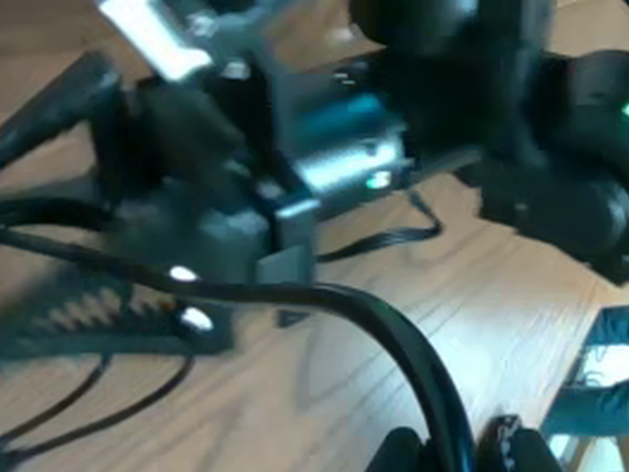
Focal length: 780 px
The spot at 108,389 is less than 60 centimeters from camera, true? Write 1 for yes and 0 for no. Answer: 1
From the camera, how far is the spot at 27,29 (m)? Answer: 0.429 meters
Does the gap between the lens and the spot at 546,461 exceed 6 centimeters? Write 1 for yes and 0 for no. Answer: 1
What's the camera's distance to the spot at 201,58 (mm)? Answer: 229 millimeters
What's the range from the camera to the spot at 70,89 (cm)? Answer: 27.9 centimeters
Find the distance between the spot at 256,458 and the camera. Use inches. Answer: 19.9 inches
